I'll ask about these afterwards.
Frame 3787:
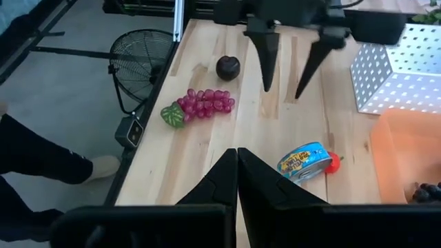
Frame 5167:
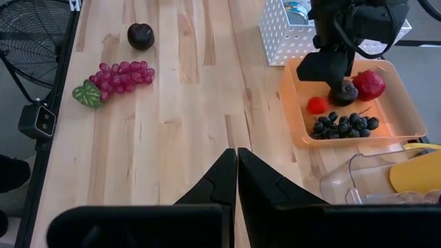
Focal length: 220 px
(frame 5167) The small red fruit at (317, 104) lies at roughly 47.6 centimetres from the camera.
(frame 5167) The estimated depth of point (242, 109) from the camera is 47.8 centimetres.
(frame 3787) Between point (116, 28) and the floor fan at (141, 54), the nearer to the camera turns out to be the floor fan at (141, 54).
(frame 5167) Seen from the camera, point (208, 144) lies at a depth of 43.4 centimetres.
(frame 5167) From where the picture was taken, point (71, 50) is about 48.9 centimetres away.
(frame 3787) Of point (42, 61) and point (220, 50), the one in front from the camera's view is point (220, 50).
